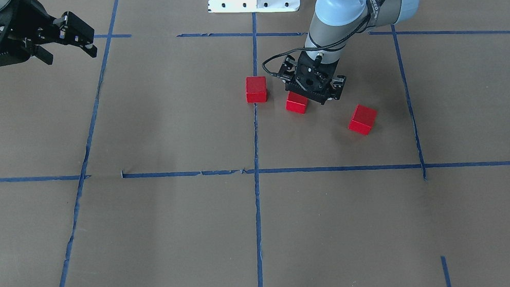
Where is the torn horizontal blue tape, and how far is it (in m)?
(161, 174), 0.820 m
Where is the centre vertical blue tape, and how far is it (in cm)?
(259, 237), 77.6 cm
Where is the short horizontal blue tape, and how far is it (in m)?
(50, 177), 0.809 m
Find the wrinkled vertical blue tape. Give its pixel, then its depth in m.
(397, 51), 0.997 m
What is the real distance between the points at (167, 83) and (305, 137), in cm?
38.3
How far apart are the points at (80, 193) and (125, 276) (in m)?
0.218
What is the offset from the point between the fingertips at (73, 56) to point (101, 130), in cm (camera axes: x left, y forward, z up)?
3.9, 18.4, -14.0
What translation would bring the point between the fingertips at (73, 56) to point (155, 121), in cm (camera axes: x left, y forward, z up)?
-8.4, 20.4, -11.7
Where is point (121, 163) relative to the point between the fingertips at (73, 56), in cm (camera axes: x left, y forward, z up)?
-2.2, 15.4, -21.8
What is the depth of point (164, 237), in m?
0.765
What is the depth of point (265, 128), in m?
0.880
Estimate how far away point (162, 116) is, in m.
0.885
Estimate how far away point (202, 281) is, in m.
0.734
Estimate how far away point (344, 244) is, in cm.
77.7
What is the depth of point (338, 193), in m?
0.818
